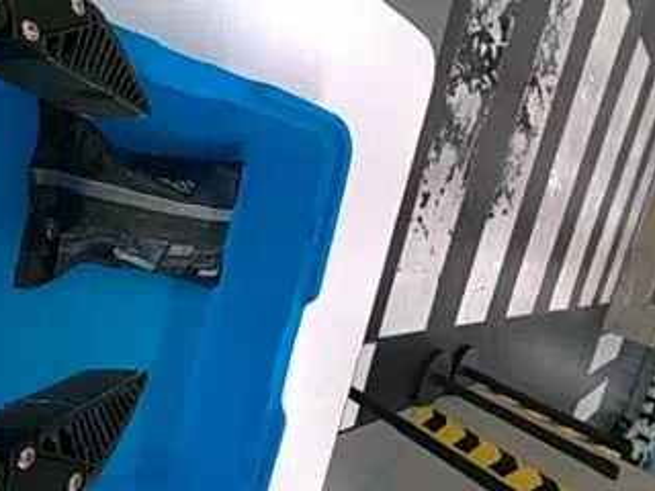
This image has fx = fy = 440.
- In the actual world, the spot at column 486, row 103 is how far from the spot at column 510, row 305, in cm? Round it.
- 155 cm
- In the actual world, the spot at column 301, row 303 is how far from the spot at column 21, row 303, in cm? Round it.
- 16 cm
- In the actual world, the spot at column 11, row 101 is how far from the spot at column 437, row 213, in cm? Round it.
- 194 cm
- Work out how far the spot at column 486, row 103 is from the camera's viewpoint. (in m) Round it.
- 2.08 m
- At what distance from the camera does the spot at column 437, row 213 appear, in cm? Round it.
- 203 cm
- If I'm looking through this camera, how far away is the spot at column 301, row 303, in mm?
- 293 mm
